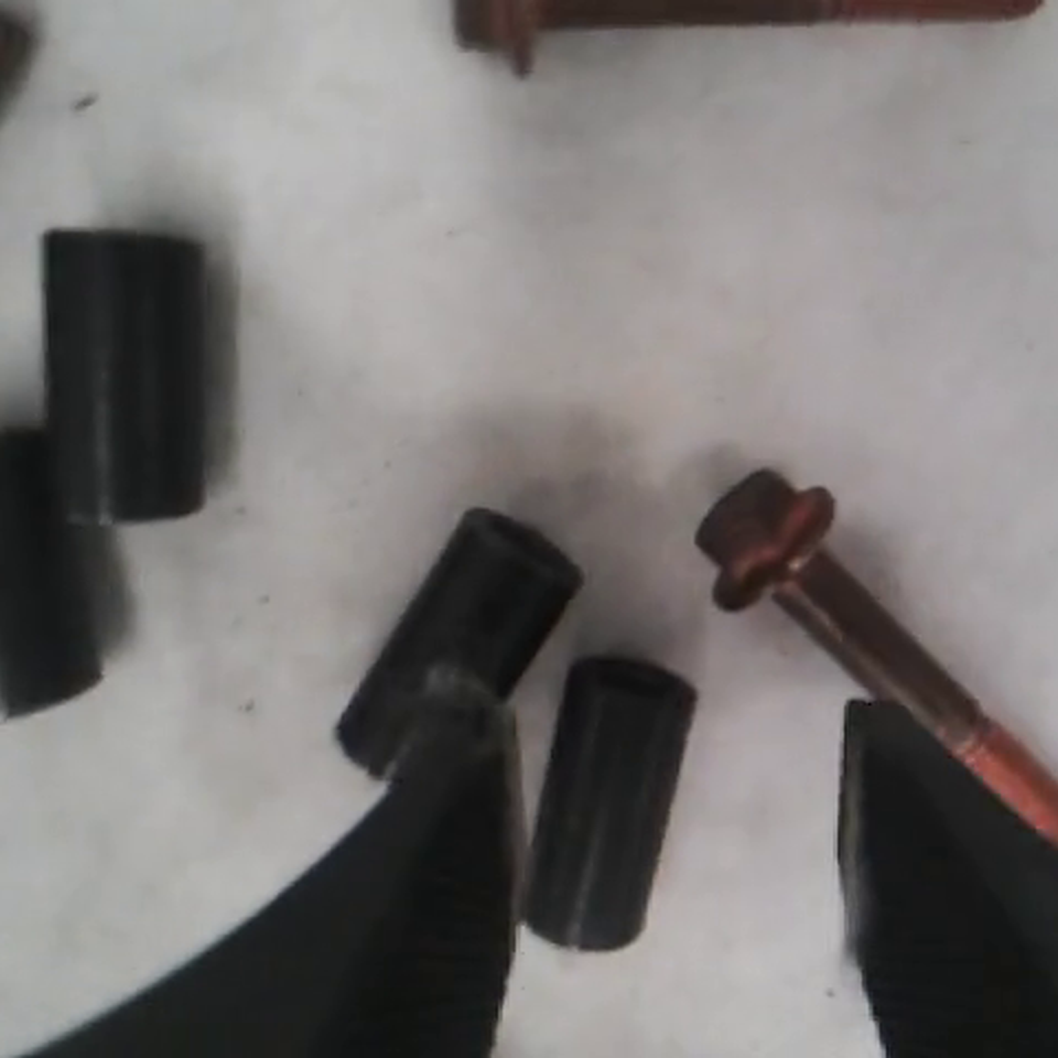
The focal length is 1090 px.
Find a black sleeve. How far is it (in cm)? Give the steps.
Pixel: (605, 796)
Edge pixels: (572, 947), (638, 659)
Span in pixels = √((638 − 572)² + (947 − 659)²) = 295 px
Real span ≈ 3.7 cm
Depth = focal length × real span / span in pixels = 1090 × 3.7 / 295 = 13.7 cm
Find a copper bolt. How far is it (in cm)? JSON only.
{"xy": [887, 662], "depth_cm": 14.4}
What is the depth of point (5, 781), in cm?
14.7
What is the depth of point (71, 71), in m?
0.14
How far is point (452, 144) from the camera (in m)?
0.14
